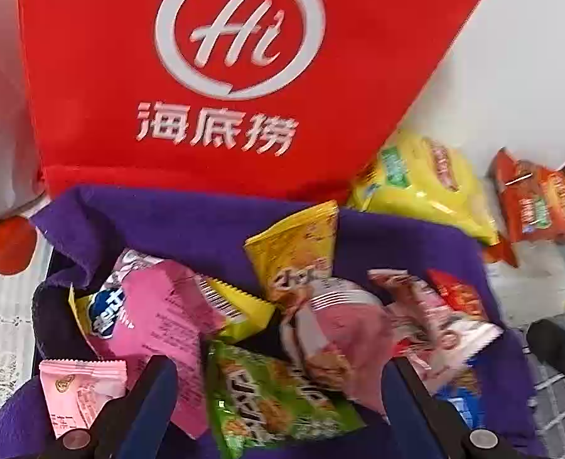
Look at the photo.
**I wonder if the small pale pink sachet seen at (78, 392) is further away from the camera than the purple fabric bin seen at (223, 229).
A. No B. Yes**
A. No

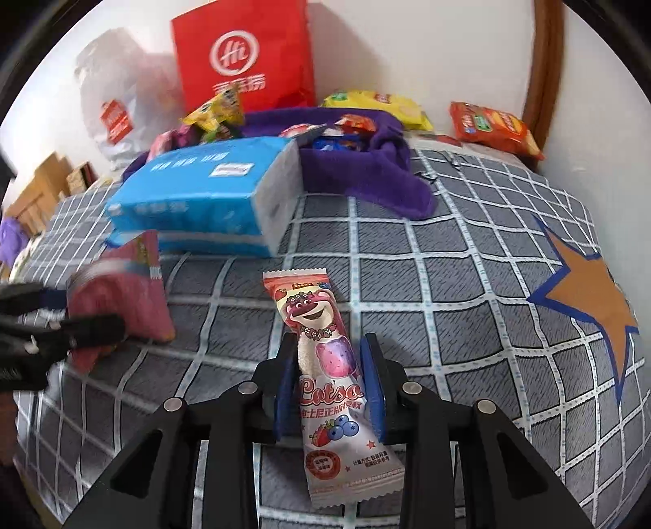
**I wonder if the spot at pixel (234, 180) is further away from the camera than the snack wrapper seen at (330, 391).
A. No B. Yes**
B. Yes

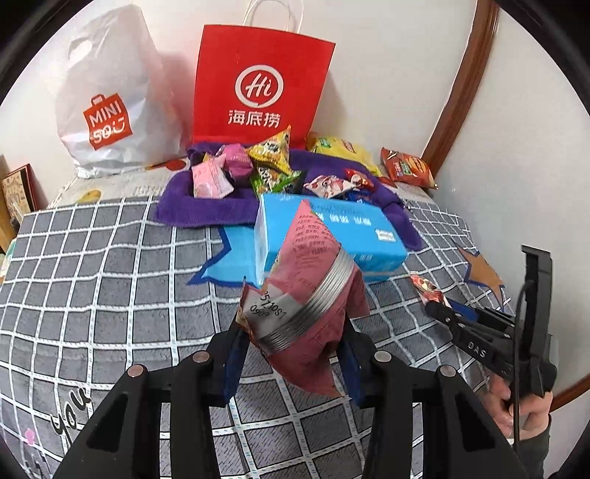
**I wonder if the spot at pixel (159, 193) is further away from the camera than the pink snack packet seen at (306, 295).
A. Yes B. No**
A. Yes

